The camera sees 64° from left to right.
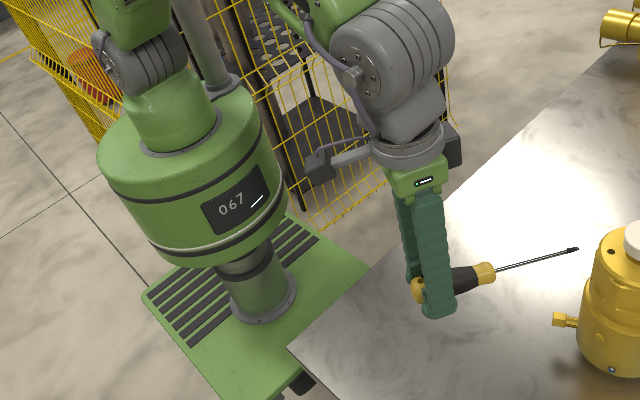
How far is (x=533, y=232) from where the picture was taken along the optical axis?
96.0 centimetres

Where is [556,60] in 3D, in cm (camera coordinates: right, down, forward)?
(130.1, -76.7, 281.7)

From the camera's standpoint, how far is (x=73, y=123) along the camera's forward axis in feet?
12.004

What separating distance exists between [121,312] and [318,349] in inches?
63.76

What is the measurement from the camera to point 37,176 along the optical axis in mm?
3246

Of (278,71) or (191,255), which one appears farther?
(278,71)

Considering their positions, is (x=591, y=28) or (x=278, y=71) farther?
(x=591, y=28)

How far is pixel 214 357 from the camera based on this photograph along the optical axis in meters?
1.341

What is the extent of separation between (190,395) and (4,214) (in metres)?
1.913

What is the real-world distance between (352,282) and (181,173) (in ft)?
2.133

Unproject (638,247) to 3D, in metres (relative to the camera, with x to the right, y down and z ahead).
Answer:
(0.367, 0.055, 0.590)

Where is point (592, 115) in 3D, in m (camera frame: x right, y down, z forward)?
(0.613, -0.190, 1.153)

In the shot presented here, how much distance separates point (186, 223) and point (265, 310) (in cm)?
45.4

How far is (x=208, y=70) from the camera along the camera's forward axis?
106.7 cm

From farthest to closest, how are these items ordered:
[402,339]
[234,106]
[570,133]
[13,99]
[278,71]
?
[13,99] > [278,71] > [570,133] > [234,106] > [402,339]

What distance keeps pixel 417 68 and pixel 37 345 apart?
2360mm

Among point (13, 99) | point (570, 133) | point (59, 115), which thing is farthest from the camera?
point (13, 99)

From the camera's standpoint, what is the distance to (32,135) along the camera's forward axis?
3676mm

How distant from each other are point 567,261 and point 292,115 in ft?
6.925

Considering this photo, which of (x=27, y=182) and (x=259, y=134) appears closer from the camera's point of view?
(x=259, y=134)

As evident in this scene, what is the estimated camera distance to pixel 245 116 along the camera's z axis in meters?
1.010

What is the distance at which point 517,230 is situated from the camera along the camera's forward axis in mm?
973

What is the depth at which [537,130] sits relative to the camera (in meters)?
1.160
